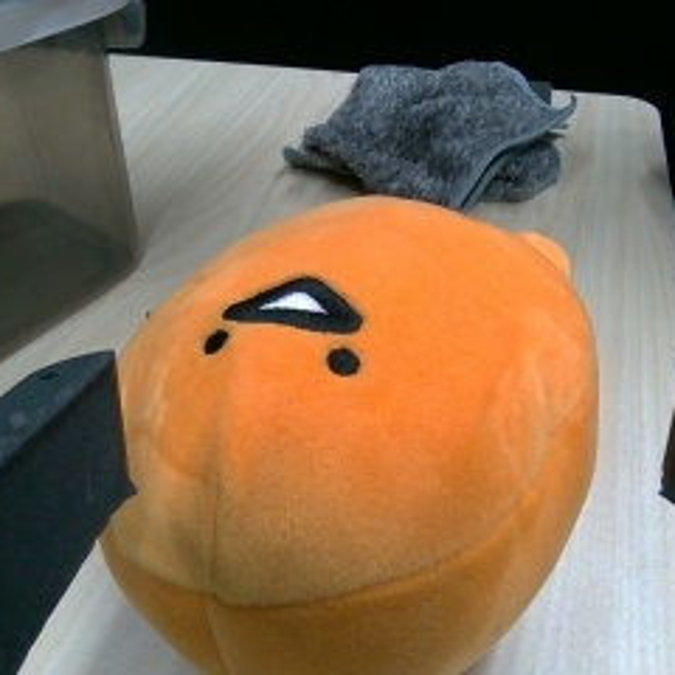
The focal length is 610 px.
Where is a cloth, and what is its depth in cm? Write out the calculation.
Pixel: (434, 130)
Opposite edges: (339, 107), (557, 151)
Size in pixels = √((557 − 339)² + (151 − 107)²) = 222 px
Actual size ≈ 13.3 cm
Distance from the camera = focal length × actual size / size in pixels = 610 × 13.3 / 222 = 36.5 cm
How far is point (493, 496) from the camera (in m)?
0.104
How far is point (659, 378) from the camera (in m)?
0.246
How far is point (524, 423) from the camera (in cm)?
11.0
